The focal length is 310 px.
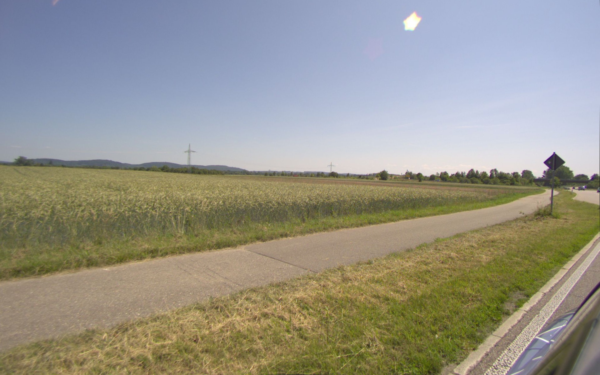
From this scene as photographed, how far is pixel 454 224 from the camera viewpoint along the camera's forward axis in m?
11.9

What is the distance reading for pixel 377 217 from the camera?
12.1 metres

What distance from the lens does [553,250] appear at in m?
7.07

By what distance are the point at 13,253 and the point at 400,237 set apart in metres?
8.90

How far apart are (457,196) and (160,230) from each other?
19786 millimetres

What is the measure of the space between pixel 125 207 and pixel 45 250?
8.73ft

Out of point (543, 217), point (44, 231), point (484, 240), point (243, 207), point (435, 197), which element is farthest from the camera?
point (435, 197)

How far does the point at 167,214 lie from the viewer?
8.38 m

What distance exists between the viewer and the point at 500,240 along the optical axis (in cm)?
823

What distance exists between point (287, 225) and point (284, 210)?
1557mm

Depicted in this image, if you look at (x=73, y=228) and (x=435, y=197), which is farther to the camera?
(x=435, y=197)

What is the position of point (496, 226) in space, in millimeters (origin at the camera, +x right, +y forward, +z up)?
(6961, 10800, -1424)

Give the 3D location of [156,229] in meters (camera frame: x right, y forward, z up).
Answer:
(-3.71, 8.22, -1.17)

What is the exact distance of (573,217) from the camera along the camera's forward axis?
47.3ft

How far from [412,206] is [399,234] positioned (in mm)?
8082

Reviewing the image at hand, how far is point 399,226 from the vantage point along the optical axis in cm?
1108

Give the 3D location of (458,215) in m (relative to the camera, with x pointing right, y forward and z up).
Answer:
(8.02, 15.33, -1.49)

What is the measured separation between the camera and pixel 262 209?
11435 mm

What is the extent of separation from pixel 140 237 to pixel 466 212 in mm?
15675

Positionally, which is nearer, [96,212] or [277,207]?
[96,212]

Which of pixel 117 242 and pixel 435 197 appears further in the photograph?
pixel 435 197

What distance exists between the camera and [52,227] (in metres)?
6.63

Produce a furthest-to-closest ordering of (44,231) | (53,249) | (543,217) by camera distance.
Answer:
(543,217) > (44,231) > (53,249)
